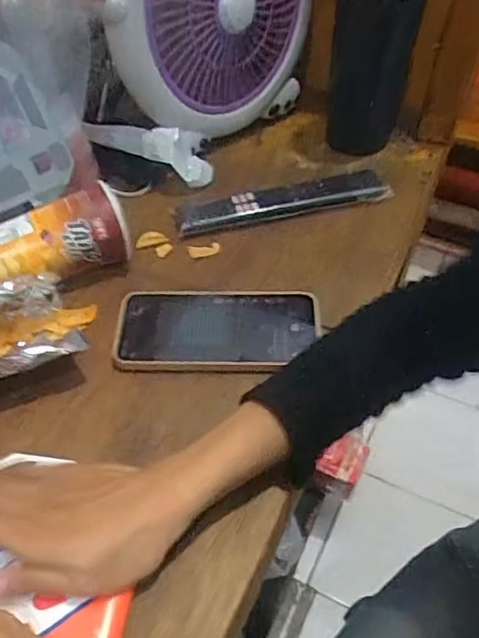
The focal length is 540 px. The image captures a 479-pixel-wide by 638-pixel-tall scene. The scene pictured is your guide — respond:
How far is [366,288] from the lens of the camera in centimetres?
51.9

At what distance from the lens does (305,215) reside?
543mm

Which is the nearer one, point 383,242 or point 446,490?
point 383,242

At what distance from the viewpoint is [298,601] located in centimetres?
101.4

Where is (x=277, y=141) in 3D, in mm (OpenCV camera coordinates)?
(43, -203, 661)

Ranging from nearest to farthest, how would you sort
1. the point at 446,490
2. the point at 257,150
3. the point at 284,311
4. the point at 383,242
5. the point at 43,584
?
1. the point at 43,584
2. the point at 284,311
3. the point at 383,242
4. the point at 257,150
5. the point at 446,490

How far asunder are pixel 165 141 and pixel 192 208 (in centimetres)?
7.5

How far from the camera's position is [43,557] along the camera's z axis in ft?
0.907

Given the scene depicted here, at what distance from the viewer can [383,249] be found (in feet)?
1.709

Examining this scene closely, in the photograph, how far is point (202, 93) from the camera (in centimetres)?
69.5

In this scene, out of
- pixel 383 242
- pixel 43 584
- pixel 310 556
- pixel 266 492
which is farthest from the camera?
pixel 310 556

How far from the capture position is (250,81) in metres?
0.684

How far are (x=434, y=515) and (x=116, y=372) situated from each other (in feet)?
3.259

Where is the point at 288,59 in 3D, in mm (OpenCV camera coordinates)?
(52, -280, 634)

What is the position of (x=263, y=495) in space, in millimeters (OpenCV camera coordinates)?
(16, 119, 349)

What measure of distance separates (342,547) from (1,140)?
3.218ft

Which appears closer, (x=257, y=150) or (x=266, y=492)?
(x=266, y=492)

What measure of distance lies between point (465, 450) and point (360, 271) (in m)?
0.818

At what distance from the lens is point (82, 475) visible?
0.324 meters

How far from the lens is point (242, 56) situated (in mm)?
624

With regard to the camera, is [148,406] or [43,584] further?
[148,406]

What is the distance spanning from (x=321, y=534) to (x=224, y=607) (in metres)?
0.846

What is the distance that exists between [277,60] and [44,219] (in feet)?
1.089
